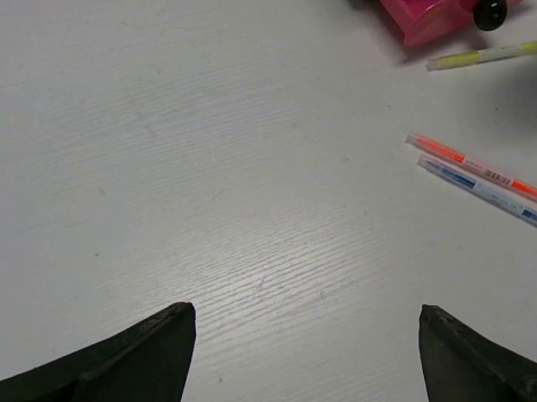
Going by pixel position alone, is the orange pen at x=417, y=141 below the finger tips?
No
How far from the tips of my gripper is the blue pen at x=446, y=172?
Roughly 28.9 centimeters
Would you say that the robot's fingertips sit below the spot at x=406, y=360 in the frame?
No
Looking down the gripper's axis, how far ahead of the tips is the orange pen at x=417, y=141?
Roughly 25.7 centimeters
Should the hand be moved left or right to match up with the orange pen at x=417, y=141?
Right
